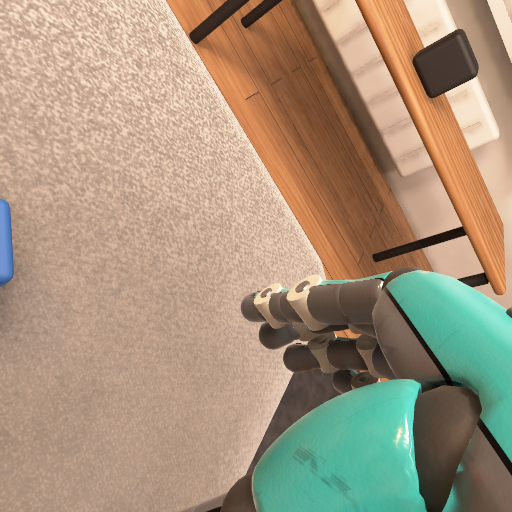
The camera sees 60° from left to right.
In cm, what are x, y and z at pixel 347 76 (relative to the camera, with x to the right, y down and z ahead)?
(51.0, -100.1, 248.7)

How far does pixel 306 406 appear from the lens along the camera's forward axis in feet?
4.700

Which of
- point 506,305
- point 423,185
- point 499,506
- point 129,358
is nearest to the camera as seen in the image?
point 499,506

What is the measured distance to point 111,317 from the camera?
1.115 ft

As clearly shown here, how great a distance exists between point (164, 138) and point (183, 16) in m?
1.337

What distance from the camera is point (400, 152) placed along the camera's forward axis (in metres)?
2.399

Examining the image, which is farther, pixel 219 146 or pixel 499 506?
pixel 219 146

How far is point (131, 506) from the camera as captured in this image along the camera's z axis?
309 mm

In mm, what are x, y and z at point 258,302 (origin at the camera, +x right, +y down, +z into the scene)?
(1, 13, 126)

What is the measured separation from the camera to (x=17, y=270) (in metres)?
0.296

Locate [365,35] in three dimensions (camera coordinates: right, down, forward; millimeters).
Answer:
(533, -1074, 2173)

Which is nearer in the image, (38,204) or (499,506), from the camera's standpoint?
(499,506)

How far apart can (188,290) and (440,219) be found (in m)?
2.589

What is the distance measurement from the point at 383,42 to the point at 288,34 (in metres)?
1.054

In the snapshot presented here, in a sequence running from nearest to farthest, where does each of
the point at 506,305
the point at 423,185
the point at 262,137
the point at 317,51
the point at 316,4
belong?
the point at 262,137
the point at 316,4
the point at 317,51
the point at 423,185
the point at 506,305

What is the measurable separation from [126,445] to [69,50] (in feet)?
1.068

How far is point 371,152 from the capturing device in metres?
2.640

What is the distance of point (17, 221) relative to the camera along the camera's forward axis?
30.6 cm

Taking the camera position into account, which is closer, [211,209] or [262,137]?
[211,209]

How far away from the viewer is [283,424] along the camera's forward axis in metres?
1.322

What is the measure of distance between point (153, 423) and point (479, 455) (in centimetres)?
33.0

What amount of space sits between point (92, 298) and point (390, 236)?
2.322 metres

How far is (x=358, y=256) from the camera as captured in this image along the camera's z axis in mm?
2087
